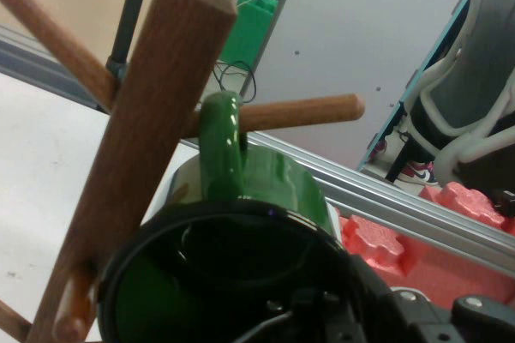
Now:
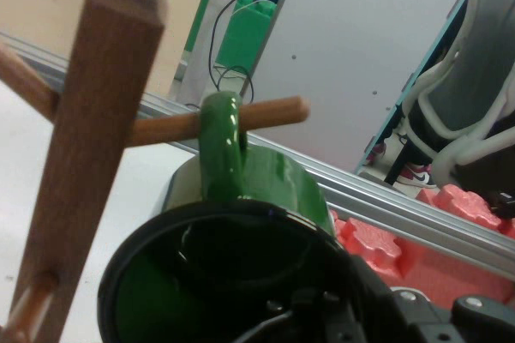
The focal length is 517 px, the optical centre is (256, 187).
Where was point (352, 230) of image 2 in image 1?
[355, 227]
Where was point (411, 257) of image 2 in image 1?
[414, 255]
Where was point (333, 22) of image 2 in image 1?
[337, 18]
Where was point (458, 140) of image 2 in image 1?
[460, 137]
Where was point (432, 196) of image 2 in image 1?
[435, 194]
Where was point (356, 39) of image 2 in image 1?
[360, 34]
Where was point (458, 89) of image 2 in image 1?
[460, 86]
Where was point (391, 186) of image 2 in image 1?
[392, 183]
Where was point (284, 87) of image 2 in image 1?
[286, 83]
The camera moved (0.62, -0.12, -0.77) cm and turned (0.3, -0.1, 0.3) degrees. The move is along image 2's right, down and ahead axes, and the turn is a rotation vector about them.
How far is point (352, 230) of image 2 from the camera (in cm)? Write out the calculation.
In image 1: (355, 227)
Lens distortion: small
Corrected for the turn = (355, 227) rotated by (-0.3, 0.1, -0.3) degrees = (356, 229)
Disparity in x = 356 - 352 = 4 px, too small to triangulate
Depth ≈ 116.1 cm
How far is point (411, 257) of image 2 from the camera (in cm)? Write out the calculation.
In image 1: (414, 255)
Lens distortion: small
Corrected for the turn = (414, 255) rotated by (-0.3, 0.1, -0.3) degrees = (415, 257)
Disparity in x = 415 - 411 = 4 px, too small to triangulate
Depth ≈ 113.2 cm
